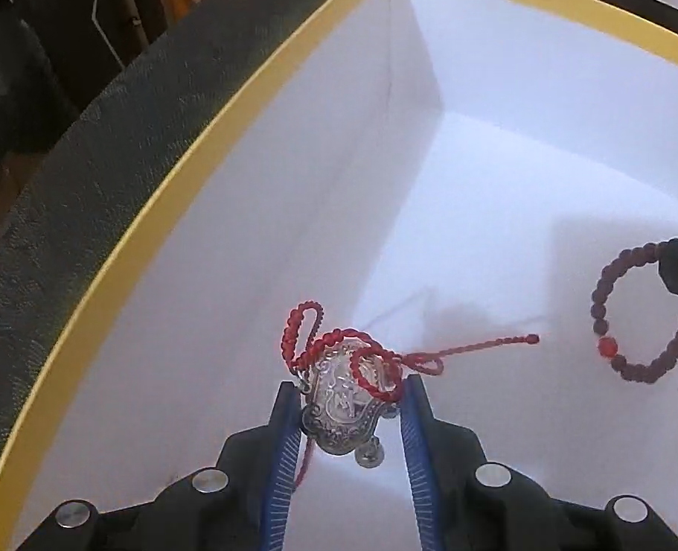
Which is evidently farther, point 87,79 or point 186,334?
point 87,79

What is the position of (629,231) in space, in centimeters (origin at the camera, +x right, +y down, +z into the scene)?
(16.8, -2.6, 22.7)

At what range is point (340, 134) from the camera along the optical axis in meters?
0.225

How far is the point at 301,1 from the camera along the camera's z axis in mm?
370

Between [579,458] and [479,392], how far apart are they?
0.190ft

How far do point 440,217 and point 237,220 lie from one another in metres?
0.117

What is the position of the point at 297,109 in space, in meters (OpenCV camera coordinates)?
(-0.017, -0.066, 0.175)

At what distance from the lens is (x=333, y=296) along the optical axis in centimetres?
21.9

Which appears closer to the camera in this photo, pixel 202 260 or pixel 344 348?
pixel 344 348

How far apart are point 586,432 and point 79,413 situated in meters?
0.202

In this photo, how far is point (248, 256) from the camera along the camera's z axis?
7.25 inches

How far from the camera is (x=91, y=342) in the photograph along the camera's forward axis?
111 mm

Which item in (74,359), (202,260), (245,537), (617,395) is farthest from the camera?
(617,395)

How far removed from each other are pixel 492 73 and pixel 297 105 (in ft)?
0.430

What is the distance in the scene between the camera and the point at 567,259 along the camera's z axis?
22.1 centimetres

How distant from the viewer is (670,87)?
0.178 meters

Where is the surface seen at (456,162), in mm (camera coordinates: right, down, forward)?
(68, -65, 254)

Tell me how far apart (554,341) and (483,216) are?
7.7 centimetres

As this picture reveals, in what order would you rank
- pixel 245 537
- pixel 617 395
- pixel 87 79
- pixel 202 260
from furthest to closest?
pixel 87 79
pixel 617 395
pixel 202 260
pixel 245 537

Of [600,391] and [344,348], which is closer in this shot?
[344,348]

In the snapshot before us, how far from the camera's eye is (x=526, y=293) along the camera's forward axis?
0.214 m

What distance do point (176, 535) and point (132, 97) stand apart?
33.7 centimetres

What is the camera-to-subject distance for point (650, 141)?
0.703ft
